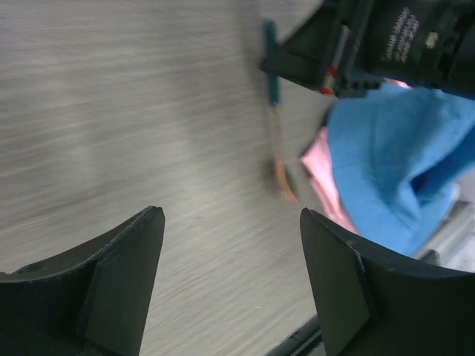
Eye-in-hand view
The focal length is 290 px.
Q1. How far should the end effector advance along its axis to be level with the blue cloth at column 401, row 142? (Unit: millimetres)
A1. It's 147 millimetres.

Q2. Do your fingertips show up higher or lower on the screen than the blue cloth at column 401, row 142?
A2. In the picture, the fingertips appear lower than the blue cloth at column 401, row 142.

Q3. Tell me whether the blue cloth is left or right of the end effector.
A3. The answer is right.

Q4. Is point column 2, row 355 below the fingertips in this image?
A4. Yes.

